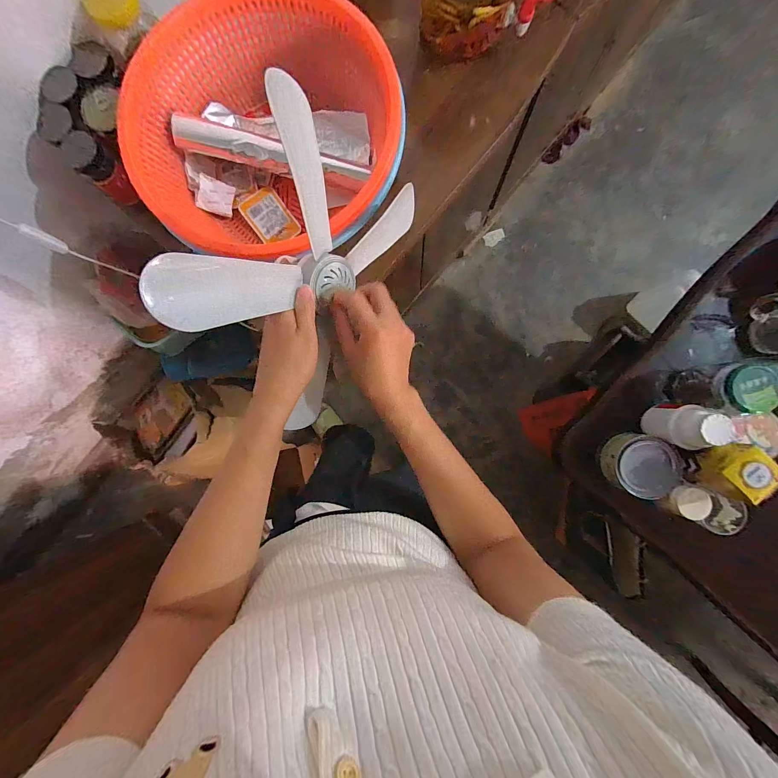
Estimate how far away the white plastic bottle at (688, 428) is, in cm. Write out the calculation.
Edges: (641, 427), (735, 428)
Physical size ≈ 15.0 cm
Apparent size = √((735 − 641)² + (428 − 427)²) = 94 px
Focal length ≈ 340 px
Distance from the camera = focal length × physical size ÷ apparent size = 340 × 15.0 ÷ 94 = 54.3 cm
